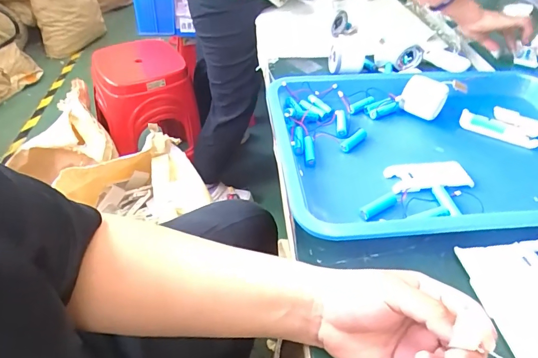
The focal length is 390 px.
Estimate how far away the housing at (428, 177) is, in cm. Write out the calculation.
Edges: (384, 177), (466, 171)
Physical size ≈ 10.7 cm
Apparent size = √((466 − 384)² + (177 − 171)²) = 82 px
Distance = focal length × physical size / apparent size = 390 × 10.7 / 82 = 50.9 cm
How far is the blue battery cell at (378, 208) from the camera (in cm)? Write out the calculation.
Edges: (360, 217), (396, 195)
Physical size ≈ 5.0 cm
Apparent size = √((396 − 360)² + (217 − 195)²) = 42 px
Distance = focal length × physical size / apparent size = 390 × 5.0 / 42 = 46.4 cm
